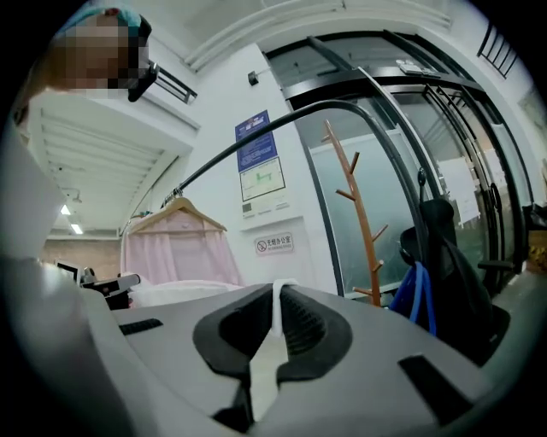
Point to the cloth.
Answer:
(265,358)

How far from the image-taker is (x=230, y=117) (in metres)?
0.973

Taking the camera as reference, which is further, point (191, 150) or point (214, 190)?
point (191, 150)

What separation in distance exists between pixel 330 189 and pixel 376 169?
0.452 m

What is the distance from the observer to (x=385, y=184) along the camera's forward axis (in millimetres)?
881

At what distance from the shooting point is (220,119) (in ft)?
3.403

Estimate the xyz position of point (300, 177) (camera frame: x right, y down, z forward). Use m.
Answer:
(0.130, -0.230, 0.683)

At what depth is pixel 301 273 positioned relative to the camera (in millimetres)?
672

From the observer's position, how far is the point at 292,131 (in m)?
0.720

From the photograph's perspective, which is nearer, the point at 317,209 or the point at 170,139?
the point at 317,209

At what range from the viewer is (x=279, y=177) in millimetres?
730

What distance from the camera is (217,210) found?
91.6 cm

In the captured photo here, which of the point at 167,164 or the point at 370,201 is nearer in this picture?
the point at 370,201

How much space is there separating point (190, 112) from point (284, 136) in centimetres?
126.3

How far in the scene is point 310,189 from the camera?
2.165 feet

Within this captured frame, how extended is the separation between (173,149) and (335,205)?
1.761 meters

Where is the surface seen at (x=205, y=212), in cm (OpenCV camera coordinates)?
(-58.1, -5.6, 97.7)

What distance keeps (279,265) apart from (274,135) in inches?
32.27

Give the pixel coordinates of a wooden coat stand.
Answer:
[359,206]
